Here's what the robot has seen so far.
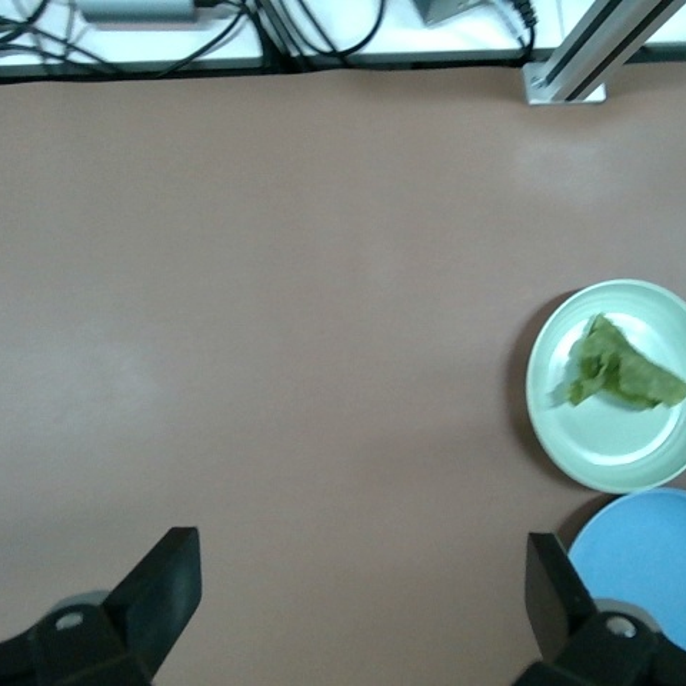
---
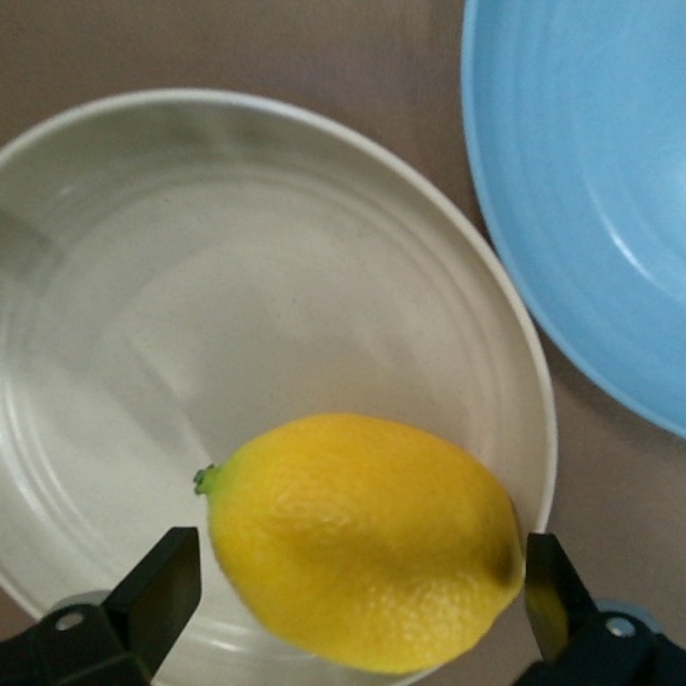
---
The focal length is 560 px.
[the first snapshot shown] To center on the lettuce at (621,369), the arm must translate right.
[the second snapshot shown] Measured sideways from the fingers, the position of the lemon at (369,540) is 0.3cm right.
